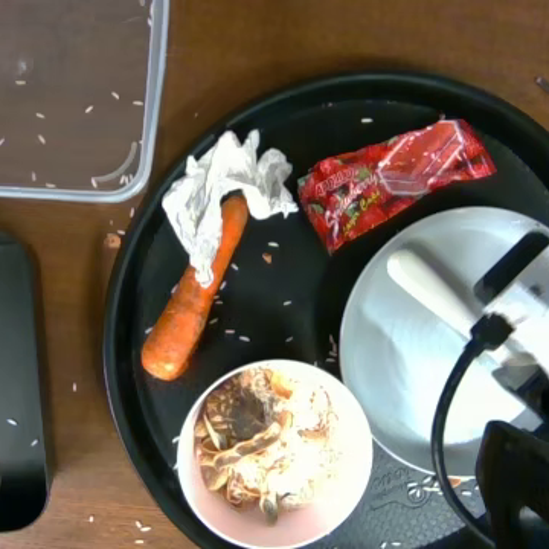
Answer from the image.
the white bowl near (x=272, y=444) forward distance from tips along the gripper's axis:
171 millimetres.
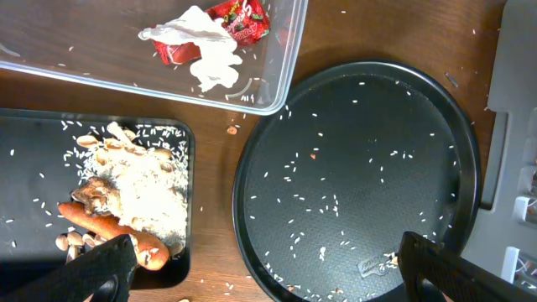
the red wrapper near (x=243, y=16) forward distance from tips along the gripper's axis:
270 millimetres.
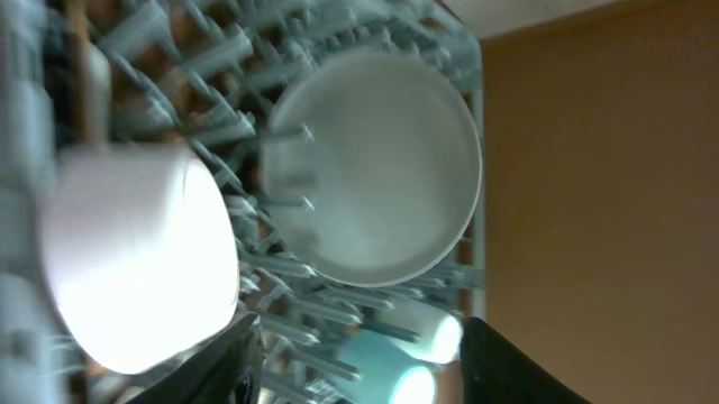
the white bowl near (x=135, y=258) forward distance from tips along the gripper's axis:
73 millimetres.
